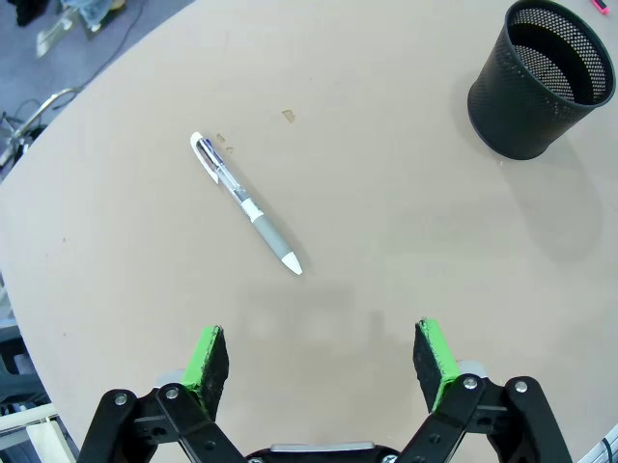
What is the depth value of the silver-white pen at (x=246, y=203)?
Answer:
It's about 0.251m away.
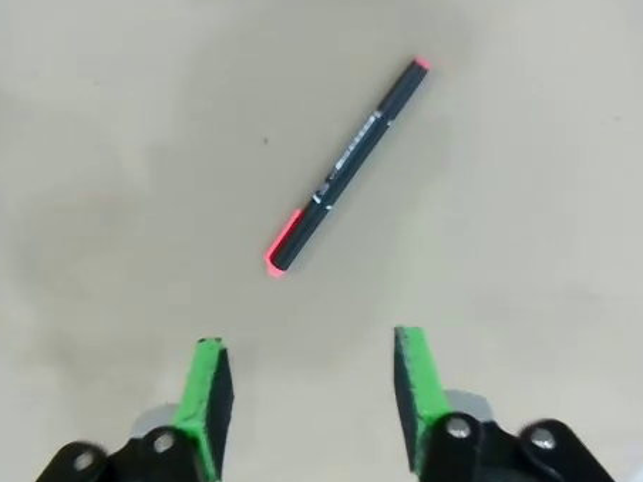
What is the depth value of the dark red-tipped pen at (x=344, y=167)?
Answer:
It's about 0.250m away.
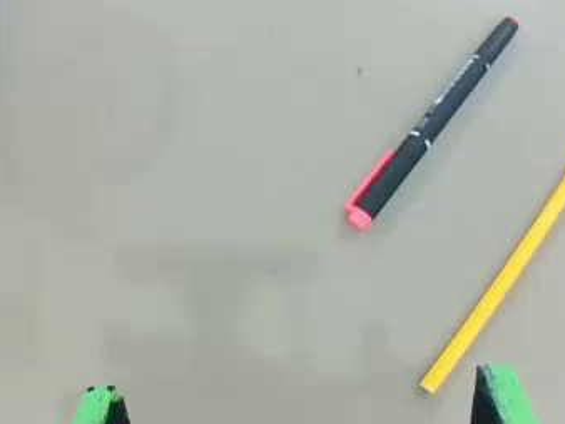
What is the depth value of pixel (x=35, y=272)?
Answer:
It's about 0.234m away.
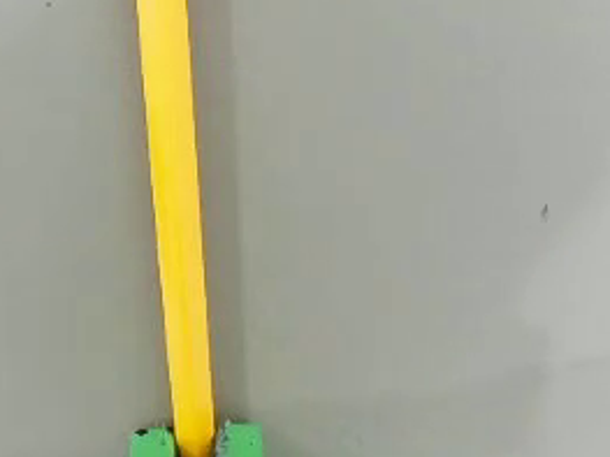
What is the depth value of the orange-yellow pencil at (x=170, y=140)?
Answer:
It's about 0.120m away.
